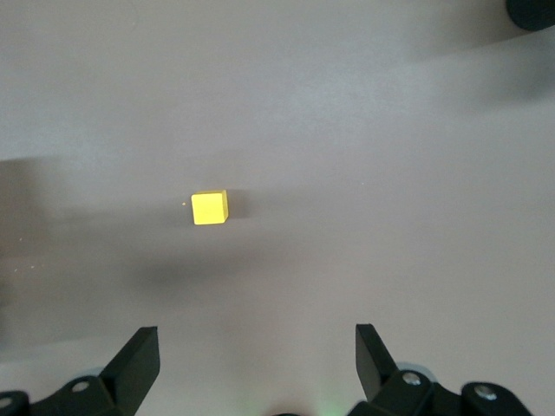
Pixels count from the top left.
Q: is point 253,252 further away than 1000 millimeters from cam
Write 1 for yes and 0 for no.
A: 0
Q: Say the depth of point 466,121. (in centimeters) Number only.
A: 54.4
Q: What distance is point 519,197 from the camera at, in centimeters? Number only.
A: 56.6
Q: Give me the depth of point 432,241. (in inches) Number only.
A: 23.1
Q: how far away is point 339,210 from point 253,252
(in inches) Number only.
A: 6.7
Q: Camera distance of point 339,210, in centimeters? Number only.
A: 58.1
